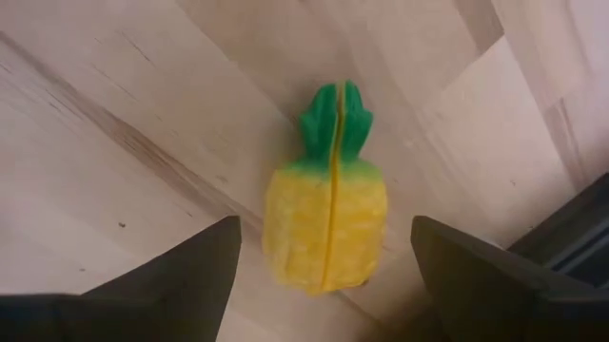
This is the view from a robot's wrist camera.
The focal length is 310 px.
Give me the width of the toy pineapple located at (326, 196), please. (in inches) Roughly 1.7 in.
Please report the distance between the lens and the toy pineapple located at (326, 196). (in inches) The camera is 4.2 in from the toy pineapple located at (326, 196).
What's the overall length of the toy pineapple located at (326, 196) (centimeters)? It measures roughly 7.8 cm.
